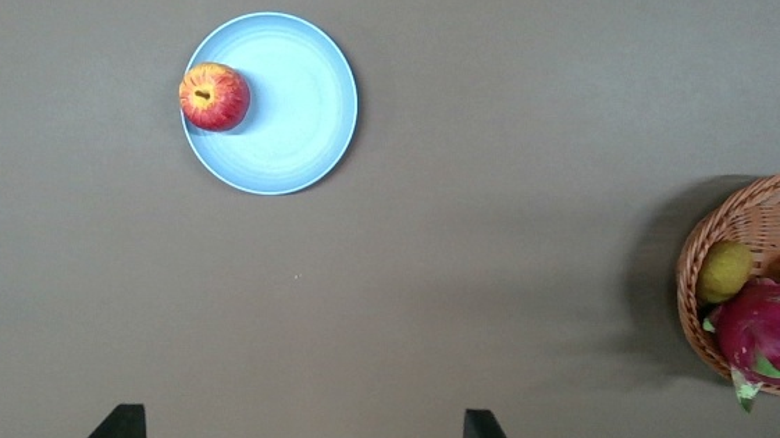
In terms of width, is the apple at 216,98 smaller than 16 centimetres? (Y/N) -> Y
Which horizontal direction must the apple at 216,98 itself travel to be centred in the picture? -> right
